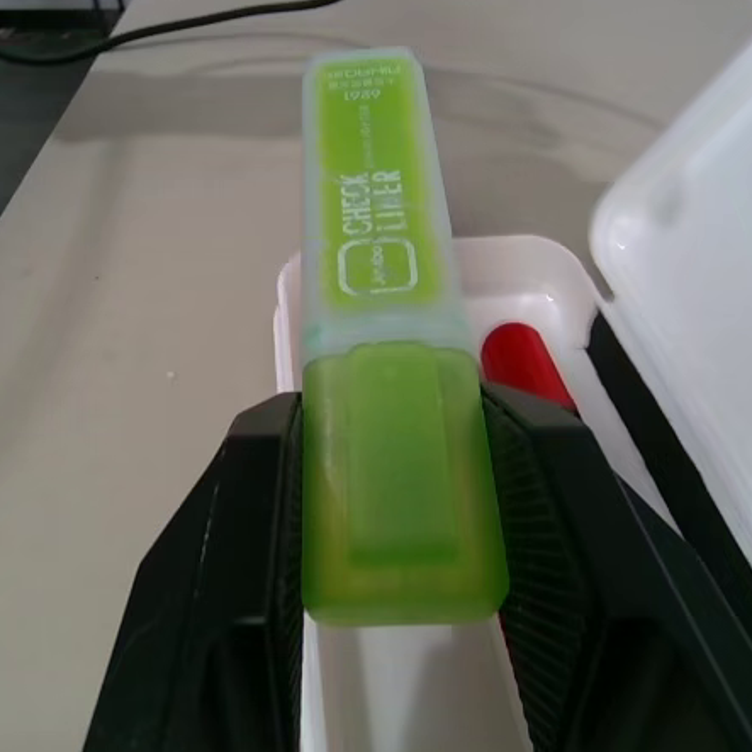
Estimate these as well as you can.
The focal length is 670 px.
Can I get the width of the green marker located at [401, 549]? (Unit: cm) 2.5 cm
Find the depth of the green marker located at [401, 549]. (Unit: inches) 3.1 in
